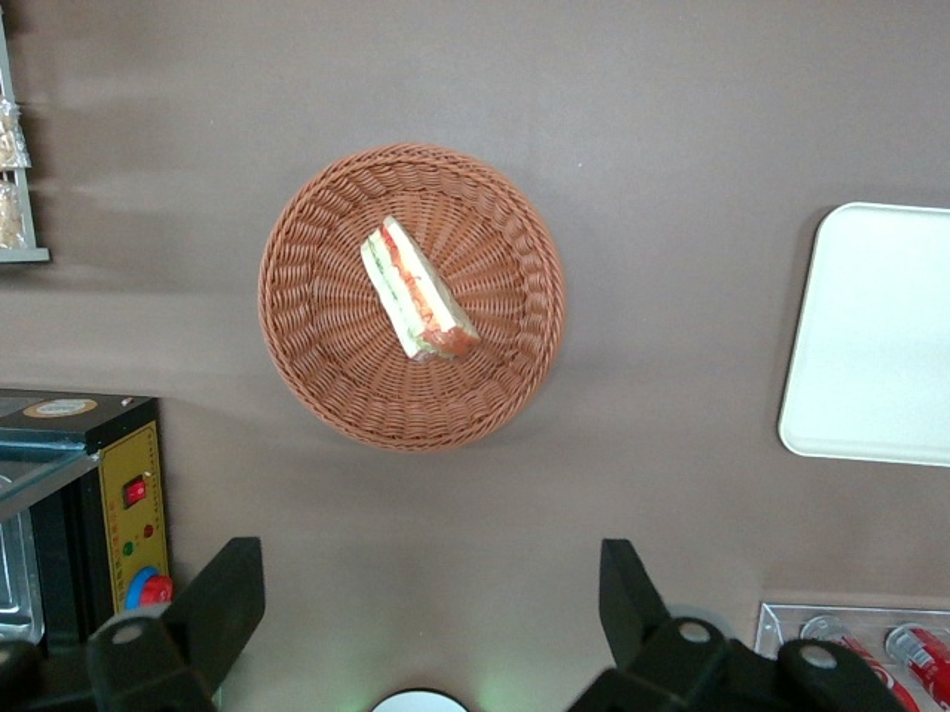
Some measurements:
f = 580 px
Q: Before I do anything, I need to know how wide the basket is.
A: 29.1 centimetres
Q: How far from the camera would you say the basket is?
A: 58.6 centimetres
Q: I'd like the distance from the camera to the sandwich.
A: 49.9 centimetres
